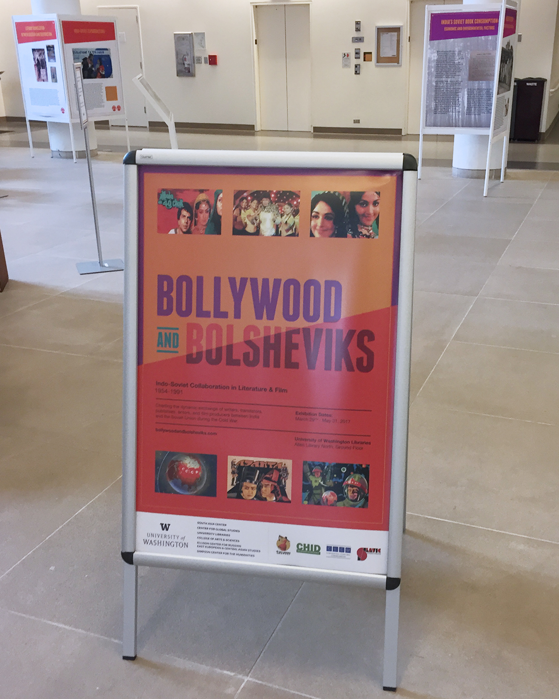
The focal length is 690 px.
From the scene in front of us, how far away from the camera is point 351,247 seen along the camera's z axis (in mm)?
1679

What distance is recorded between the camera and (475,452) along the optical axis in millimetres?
2922

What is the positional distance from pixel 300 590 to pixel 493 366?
1982mm

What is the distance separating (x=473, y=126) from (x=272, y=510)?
7.49m

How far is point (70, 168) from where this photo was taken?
34.2 feet

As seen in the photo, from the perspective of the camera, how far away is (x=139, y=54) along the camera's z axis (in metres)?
15.8

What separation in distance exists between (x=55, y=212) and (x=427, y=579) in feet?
21.7

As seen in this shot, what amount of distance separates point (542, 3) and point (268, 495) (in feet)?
43.4

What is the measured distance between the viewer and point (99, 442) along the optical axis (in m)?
3.08

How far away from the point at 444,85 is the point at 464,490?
6781 mm

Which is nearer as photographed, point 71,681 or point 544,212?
point 71,681

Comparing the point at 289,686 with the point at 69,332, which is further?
the point at 69,332

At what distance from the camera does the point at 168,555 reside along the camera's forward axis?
6.18ft

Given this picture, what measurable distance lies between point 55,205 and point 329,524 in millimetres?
7123

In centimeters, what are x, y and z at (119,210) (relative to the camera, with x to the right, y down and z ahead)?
(-178, -155, 770)

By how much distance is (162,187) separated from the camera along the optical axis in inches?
68.2

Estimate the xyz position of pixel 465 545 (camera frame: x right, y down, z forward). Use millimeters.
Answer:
(646, 684, 2396)

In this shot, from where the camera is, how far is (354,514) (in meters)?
1.79

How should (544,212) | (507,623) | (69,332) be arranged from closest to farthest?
(507,623)
(69,332)
(544,212)

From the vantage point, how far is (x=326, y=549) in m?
1.80

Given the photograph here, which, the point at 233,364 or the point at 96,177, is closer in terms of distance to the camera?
the point at 233,364

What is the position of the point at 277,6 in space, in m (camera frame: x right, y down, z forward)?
(-0.04, -7.21, 14.48)

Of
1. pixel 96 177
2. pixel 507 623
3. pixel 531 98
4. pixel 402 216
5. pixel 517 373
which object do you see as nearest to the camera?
pixel 402 216
